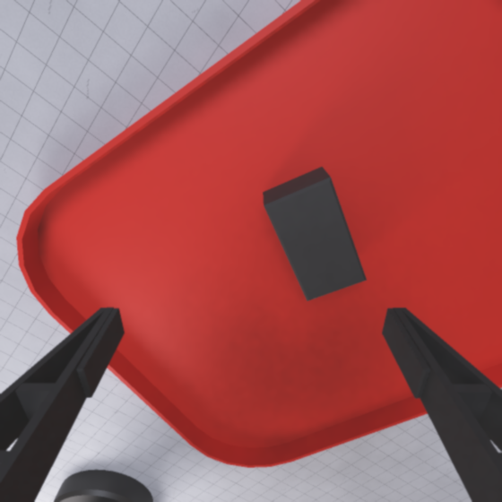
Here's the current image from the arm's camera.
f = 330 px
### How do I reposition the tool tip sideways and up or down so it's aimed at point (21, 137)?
Move 124 millimetres left and 35 millimetres up to align with point (21, 137).

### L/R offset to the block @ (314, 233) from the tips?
Maybe 31 millimetres right.

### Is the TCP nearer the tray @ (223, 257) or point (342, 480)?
The tray @ (223, 257), it's closer.

